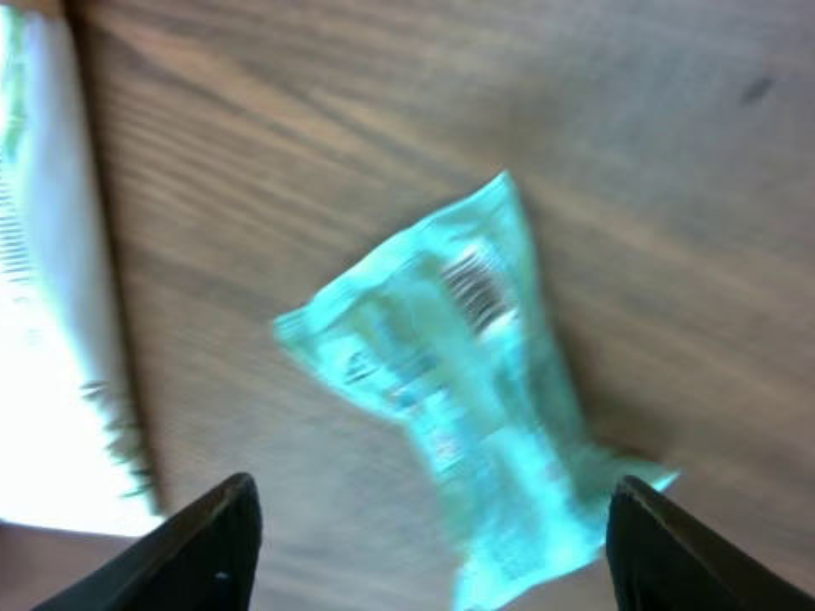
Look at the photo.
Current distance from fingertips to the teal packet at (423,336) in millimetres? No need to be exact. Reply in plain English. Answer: 82 millimeters from the fingertips.
